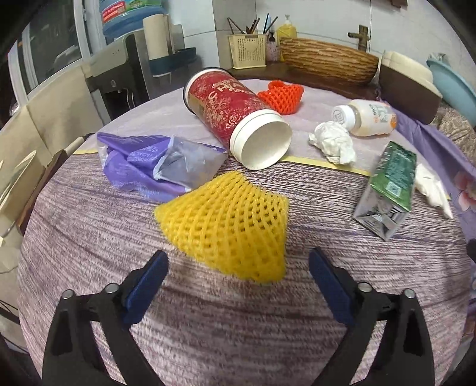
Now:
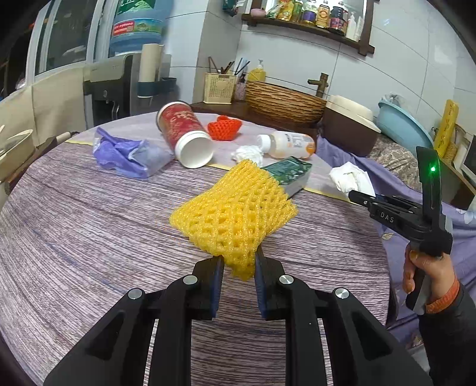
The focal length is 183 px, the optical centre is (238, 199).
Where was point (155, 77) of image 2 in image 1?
[168, 50]
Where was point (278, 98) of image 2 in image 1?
[327, 55]
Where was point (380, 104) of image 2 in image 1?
[429, 62]
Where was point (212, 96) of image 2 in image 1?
[242, 60]
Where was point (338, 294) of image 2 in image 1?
on the gripper
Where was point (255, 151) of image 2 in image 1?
[343, 133]
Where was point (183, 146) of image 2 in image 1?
[245, 140]
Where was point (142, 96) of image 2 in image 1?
[158, 74]
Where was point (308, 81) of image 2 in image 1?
[349, 34]
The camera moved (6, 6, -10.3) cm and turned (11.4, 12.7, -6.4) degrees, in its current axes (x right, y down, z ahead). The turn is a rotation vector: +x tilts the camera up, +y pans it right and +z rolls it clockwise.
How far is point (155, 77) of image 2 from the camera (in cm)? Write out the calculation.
Same point in image 1: (168, 50)
Lens distortion: too large to triangulate
Depth ≈ 54.4 cm
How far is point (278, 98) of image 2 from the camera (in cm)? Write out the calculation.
Same point in image 1: (327, 55)
Lens distortion: too large to triangulate
Depth ≈ 59.2 cm
